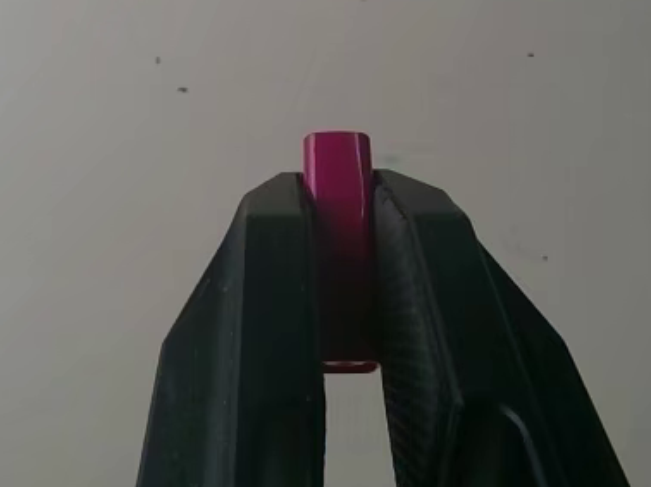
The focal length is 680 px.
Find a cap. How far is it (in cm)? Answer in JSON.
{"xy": [340, 179], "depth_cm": 9.4}
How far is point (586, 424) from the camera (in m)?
0.060
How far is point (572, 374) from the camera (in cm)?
6.4
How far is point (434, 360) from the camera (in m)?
0.064
